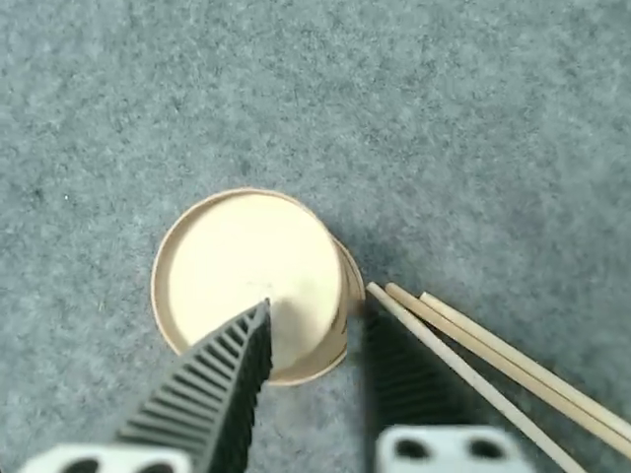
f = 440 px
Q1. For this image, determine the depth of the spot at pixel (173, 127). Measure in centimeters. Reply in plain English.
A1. Relative to the camera, the spot at pixel (173, 127) sits at a depth of 21.0 cm.

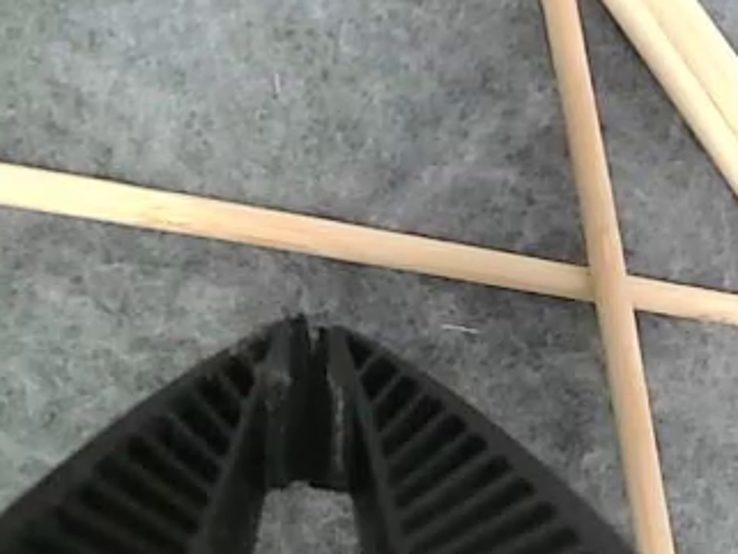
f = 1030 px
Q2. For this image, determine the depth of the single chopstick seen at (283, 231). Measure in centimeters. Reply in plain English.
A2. Relative to the camera, the single chopstick seen at (283, 231) sits at a depth of 15.5 cm.

